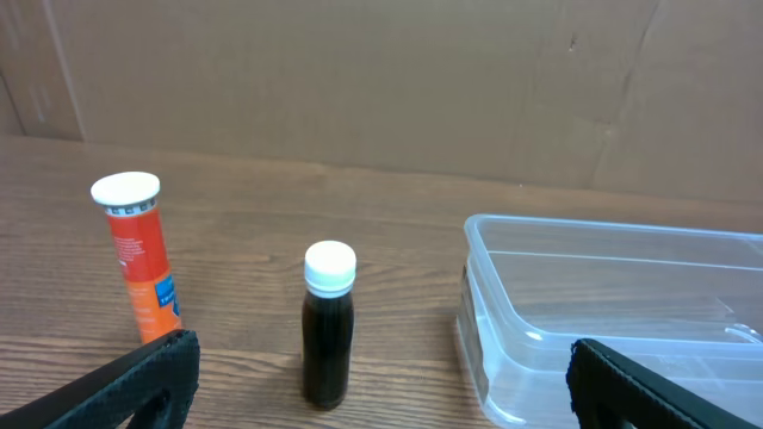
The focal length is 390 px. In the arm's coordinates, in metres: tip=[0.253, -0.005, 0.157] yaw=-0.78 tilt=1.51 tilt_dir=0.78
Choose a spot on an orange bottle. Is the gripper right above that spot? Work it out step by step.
Orange bottle: pixel (125, 191)
Spot straight below the gripper: below the image
Error right in the image: about -0.143 m
Error up in the image: about 0.133 m
Image right, in the arm's axes = (cos(yaw), sin(yaw)) = (cos(-0.78), sin(-0.78)) = (0.711, -0.703)
Image up, in the arm's axes = (-sin(yaw), cos(yaw)) = (0.703, 0.711)
Move = error right * image right + error up * image up = -0.143 * (0.711, -0.703) + 0.133 * (0.703, 0.711) = (-0.008, 0.195) m
Target = tip + move = (0.253, -0.005) + (-0.008, 0.195) = (0.245, 0.190) m
Length of the move = sqrt((-0.008)^2 + 0.195^2) = 0.195 m
Lined up (within 0.02 m)? 0.195 >= 0.02, so no
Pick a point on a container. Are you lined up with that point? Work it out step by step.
Container: pixel (650, 290)
Spot straight below the gripper: below the image
Error right in the image: about 0.262 m
Error up in the image: about 0.206 m
Image right, in the arm's axes = (cos(yaw), sin(yaw)) = (cos(-0.78), sin(-0.78)) = (0.711, -0.703)
Image up, in the arm's axes = (-sin(yaw), cos(yaw)) = (0.703, 0.711)
Move = error right * image right + error up * image up = 0.262 * (0.711, -0.703) + 0.206 * (0.703, 0.711) = (0.331, -0.038) m
Target = tip + move = (0.253, -0.005) + (0.331, -0.038) = (0.584, -0.043) m
Length of the move = sqrt(0.331^2 + (-0.038)^2) = 0.333 m
Lined up (within 0.02 m)? 0.333 >= 0.02, so no
